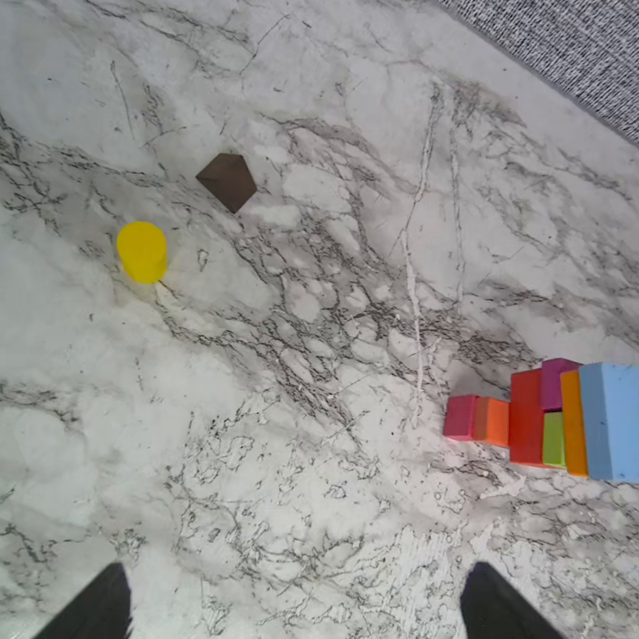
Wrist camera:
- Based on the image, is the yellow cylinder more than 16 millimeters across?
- yes
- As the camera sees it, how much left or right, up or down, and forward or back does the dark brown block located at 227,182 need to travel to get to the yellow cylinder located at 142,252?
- 47 millimeters left / 58 millimeters down / 41 millimeters back
